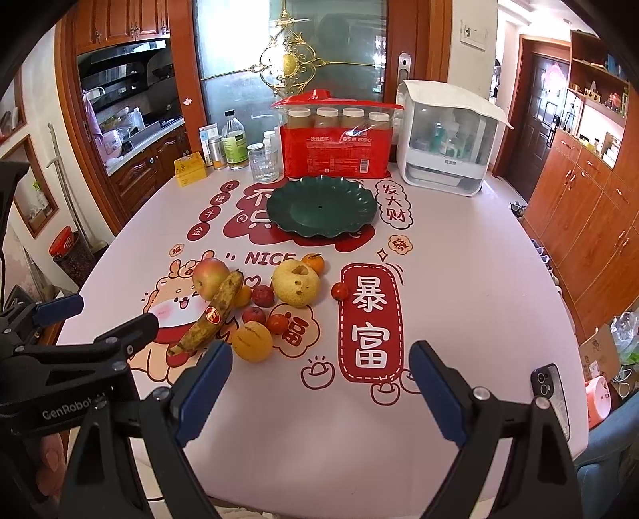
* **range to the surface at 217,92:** 59.6 cm
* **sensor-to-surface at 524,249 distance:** 46.0 cm
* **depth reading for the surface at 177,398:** 7.1 cm
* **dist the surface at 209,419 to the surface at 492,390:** 40.3 cm
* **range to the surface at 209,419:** 25.6 cm
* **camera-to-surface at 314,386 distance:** 29.2 cm
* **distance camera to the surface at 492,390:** 26.7 cm
